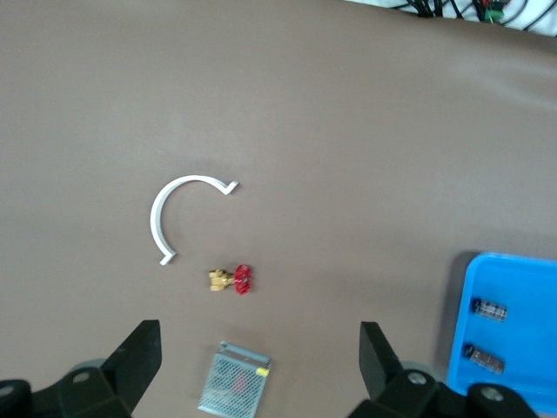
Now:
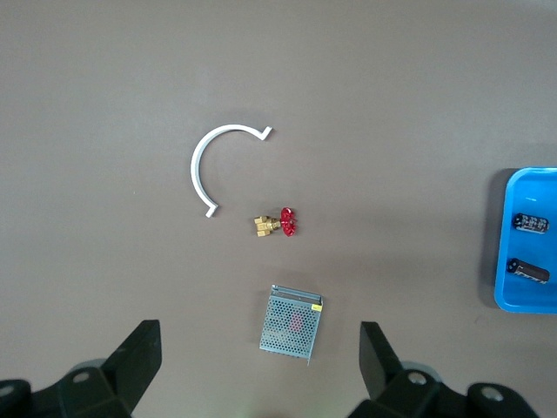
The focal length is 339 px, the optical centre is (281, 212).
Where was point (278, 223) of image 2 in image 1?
[233, 280]
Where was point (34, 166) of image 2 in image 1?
out of view
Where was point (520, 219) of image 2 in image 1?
[478, 304]
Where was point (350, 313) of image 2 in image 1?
[297, 380]
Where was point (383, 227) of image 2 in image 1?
[340, 295]
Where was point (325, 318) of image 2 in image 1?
[272, 381]
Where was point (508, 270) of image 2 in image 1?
[463, 355]
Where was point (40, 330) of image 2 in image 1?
out of view
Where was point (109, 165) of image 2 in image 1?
[70, 199]
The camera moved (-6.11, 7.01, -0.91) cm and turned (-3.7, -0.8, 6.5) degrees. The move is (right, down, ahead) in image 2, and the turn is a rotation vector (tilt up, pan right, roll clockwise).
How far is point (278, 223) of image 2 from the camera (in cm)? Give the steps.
Match in image 1: (233, 280)
Lens distortion: small
Corrected for the turn = (233, 280) rotated by (3.7, 0.8, -6.5) degrees = (245, 262)
Parallax in y = 262 - 223 = 39 px
Pixels from centre = 262 - 212 = 50 px
Depth = (focal length · move down - pixels from centre · move ahead) / parallax = (339 · 7.01 - 50 · (-0.91)) / 39 = (2376.39 - (-45.5)) / 39 = 2421.89 / 39 = 62.1 cm
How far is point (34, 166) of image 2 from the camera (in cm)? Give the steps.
Match in image 1: out of view, so can't triangulate
Estimated depth ≈ 65.0 cm
